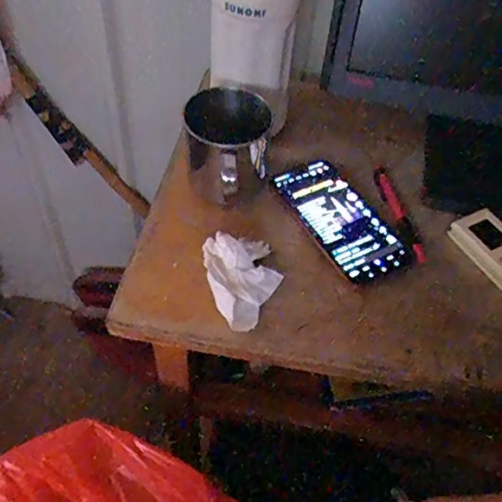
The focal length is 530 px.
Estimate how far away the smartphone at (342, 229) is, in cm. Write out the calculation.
Opposite edges: (292, 168), (388, 275)
Actual size parallel to the image plane ~ 14.6 cm
Size in pixels = sqrt((388 - 292)**2 + (275 - 168)**2) = 144 px
Depth = focal length * actual size / size in pixels = 530 * 14.6 / 144 = 53.7 cm
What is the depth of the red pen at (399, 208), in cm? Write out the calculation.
Opposite edges: (375, 168), (423, 263)
Actual size parallel to the image plane ~ 11.0 cm
Size in pixels = sqrt((423 - 375)**2 + (263 - 168)**2) = 106 px
Depth = focal length * actual size / size in pixels = 530 * 11.0 / 106 = 55.0 cm
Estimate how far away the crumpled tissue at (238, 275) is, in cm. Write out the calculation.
Opposite edges: (242, 238), (242, 332)
Actual size parallel to the image plane ~ 8.5 cm
Size in pixels = 332 - 238 = 94 px
Depth = focal length * actual size / size in pixels = 530 * 8.5 / 94 = 47.9 cm
